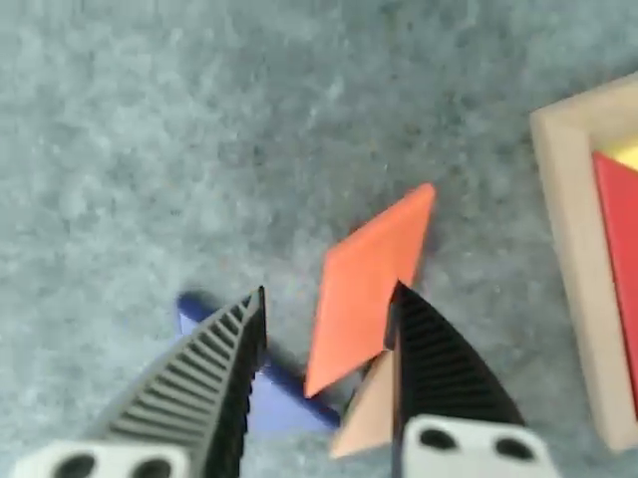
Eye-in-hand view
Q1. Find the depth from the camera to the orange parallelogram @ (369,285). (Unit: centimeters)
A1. 12.8 cm

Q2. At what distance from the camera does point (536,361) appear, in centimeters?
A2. 14.6 cm

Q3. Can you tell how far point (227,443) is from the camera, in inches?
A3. 3.4 in

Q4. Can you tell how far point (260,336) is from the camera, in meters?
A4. 0.114 m

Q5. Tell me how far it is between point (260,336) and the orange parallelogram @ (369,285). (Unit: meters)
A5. 0.034 m

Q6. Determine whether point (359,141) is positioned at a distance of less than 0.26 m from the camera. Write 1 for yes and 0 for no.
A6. 1

